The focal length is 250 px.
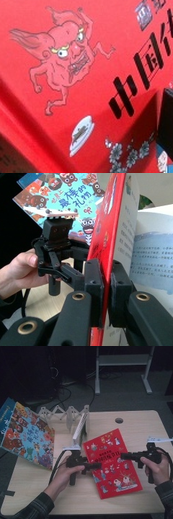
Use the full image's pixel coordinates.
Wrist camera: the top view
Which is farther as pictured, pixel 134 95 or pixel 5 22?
pixel 134 95

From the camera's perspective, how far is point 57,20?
0.060 metres

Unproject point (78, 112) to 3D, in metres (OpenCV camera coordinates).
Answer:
(-0.002, 0.007, 0.068)

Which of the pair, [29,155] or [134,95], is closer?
[29,155]

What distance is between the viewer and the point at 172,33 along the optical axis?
10.0cm

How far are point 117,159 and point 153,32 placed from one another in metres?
0.046

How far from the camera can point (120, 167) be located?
0.085 meters

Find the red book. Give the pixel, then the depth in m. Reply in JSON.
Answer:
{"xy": [53, 37], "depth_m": 0.060}

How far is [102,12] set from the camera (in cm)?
7.1

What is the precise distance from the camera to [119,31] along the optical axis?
7.7 centimetres

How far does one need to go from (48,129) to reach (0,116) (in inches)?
0.50

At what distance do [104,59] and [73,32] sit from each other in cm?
1.4

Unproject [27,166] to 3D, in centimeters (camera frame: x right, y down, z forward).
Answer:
(-1.5, 2.0, 6.2)

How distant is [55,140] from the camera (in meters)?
0.063

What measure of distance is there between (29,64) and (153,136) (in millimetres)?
62

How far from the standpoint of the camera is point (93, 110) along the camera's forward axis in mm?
72

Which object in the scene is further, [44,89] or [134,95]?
[134,95]

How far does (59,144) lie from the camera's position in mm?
64
